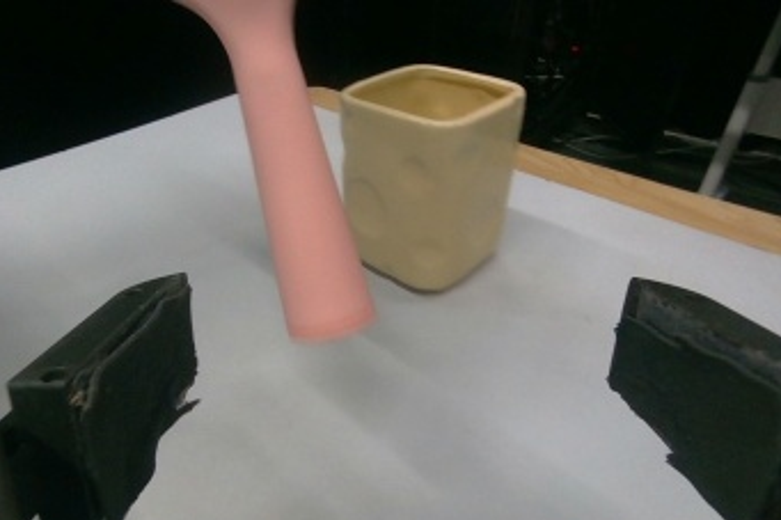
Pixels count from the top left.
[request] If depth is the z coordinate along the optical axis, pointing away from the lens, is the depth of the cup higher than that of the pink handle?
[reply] Yes
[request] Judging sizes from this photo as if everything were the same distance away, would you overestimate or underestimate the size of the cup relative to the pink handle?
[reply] Underestimate
